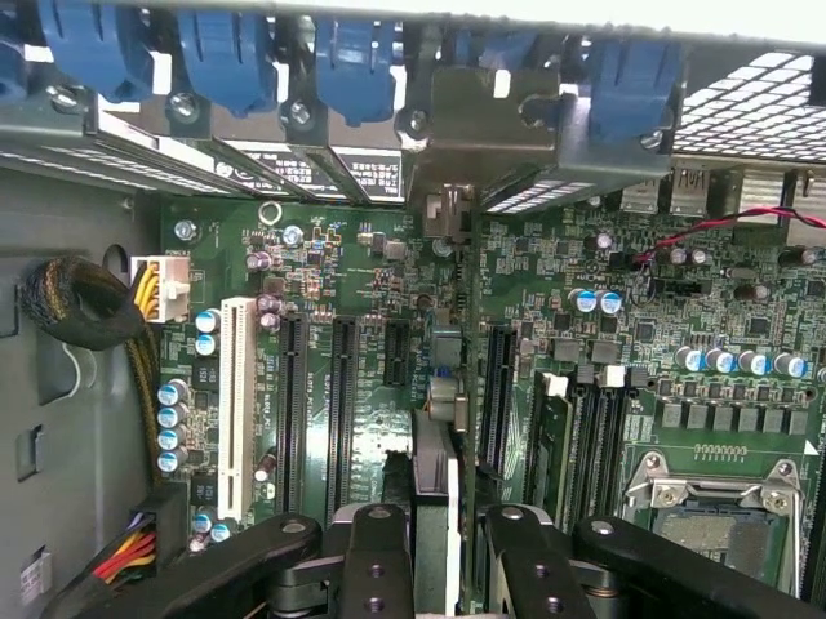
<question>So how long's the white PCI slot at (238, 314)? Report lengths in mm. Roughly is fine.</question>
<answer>86 millimetres</answer>
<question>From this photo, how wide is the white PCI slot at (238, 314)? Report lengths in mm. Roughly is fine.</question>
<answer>13 millimetres</answer>
